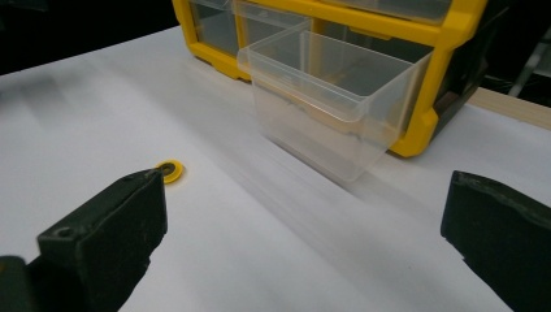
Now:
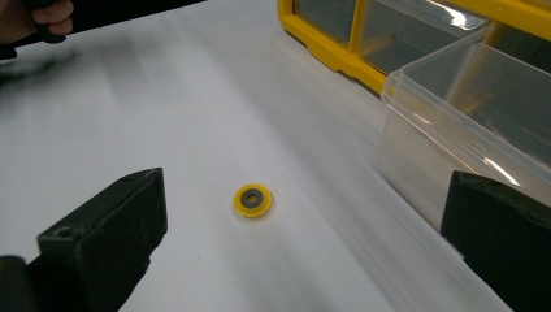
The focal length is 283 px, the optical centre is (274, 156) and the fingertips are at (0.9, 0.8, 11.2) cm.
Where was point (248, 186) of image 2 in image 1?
[164, 161]
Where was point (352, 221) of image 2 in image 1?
[249, 172]
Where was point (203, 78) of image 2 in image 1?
[123, 98]
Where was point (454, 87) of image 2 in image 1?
[303, 64]
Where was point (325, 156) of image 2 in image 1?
[227, 135]
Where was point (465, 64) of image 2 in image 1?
[303, 47]
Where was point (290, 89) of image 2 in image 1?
[199, 95]
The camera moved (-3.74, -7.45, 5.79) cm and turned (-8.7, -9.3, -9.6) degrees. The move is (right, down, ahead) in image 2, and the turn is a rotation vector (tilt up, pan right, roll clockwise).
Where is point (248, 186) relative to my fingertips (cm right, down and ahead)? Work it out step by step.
Same point in image 1: (164, 161)
Lens distortion: small
With the camera's turn undone = (164, 161) rotated by (8.7, 9.3, 9.6) degrees = (217, 105)
Parallax in y = 105 - 186 = -81 px
Pixels from centre = 105 - 156 = -51 px
Depth = (focal length * move down - pixels from centre * move ahead) / parallax = (283 * (-7.45) - (-51) * 5.79) / (-81) = (-2108.35 - (-295.29)) / (-81) = -1813.06 / (-81) = 22.4 cm
Right of the camera = (x - centre x) * depth / focal length = (248 - 274) * 22.4 / 283 = -2.1 cm
Down from the camera = (y - centre y) * depth / focal length = (186 - 156) * 22.4 / 283 = 2.4 cm
From the fingertips = (right, down, depth) - fingertips = (-2.1, 2.4, 22.4) - (0.9, 0.8, 11.2) = (-3.0, 1.6, 11.2) cm
Would the fingertips close on that exact spot? no
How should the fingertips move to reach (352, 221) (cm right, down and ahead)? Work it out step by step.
Same point in image 1: (249, 172)
Lens distortion: small
With the camera's turn undone = (249, 172) rotated by (8.7, 9.3, 9.6) degrees = (296, 128)
Parallax in y = 128 - 221 = -93 px
Pixels from centre = 128 - 156 = -28 px
Depth = (focal length * move down - pixels from centre * move ahead) / parallax = (283 * (-7.45) - (-28) * 5.79) / (-93) = (-2108.35 - (-162.12)) / (-93) = -1946.23 / (-93) = 20.9 cm
Right of the camera = (x - centre x) * depth / focal length = (352 - 274) * 20.9 / 283 = 5.8 cm
Down from the camera = (y - centre y) * depth / focal length = (221 - 156) * 20.9 / 283 = 4.8 cm
From the fingertips = (right, down, depth) - fingertips = (5.8, 4.8, 20.9) - (0.9, 0.8, 11.2) = (4.9, 4.0, 9.7) cm
Would the fingertips close on that exact spot? no
